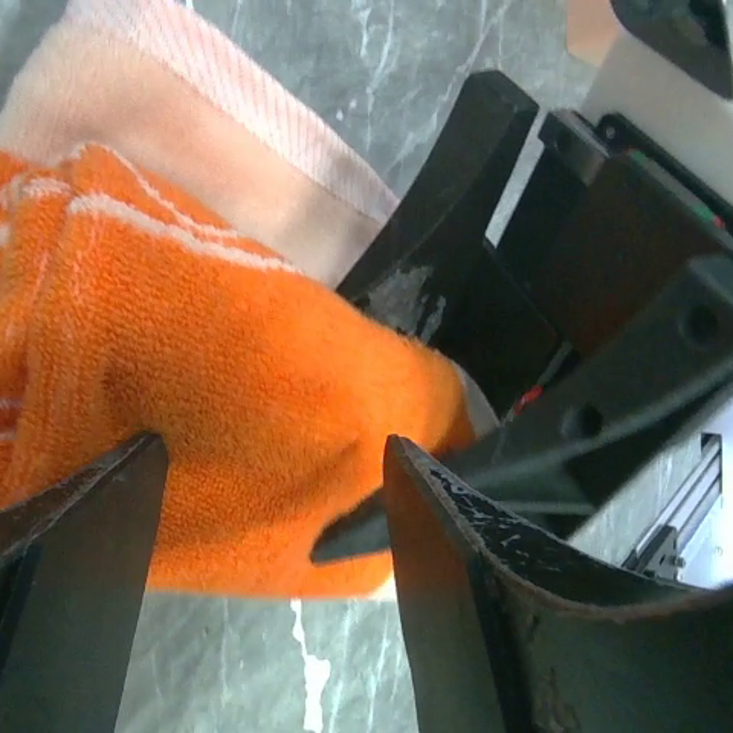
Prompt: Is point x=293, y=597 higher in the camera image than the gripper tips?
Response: No.

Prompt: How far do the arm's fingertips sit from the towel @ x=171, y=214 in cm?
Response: Looks like 5.8 cm.

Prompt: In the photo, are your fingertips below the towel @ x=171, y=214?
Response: Yes.

